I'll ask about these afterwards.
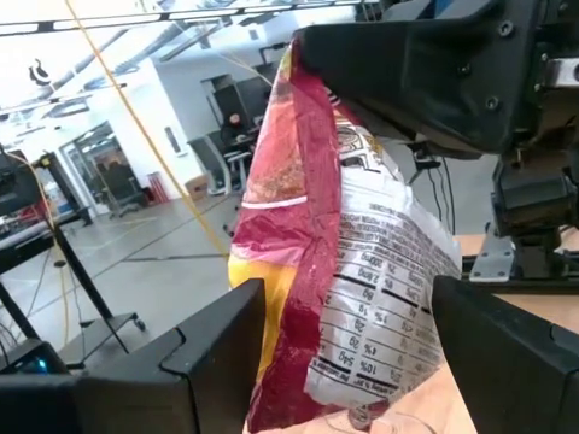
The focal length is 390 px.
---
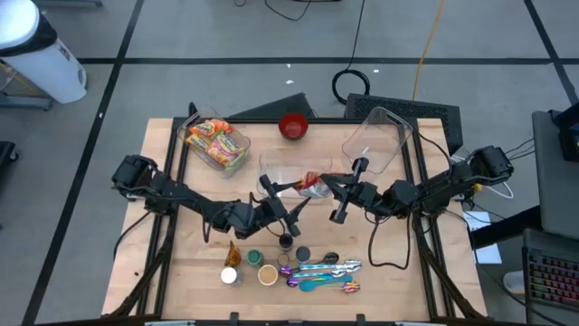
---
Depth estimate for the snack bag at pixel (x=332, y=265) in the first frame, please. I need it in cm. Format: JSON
{"result_cm": 10.3}

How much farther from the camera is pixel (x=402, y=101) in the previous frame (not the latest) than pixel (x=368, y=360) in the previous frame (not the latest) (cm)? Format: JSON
{"result_cm": 3.3}

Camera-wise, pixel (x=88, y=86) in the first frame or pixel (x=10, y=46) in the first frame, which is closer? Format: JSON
{"result": "pixel (x=10, y=46) in the first frame"}

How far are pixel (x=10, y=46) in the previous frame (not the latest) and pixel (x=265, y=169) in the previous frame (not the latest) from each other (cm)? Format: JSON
{"result_cm": 536.2}

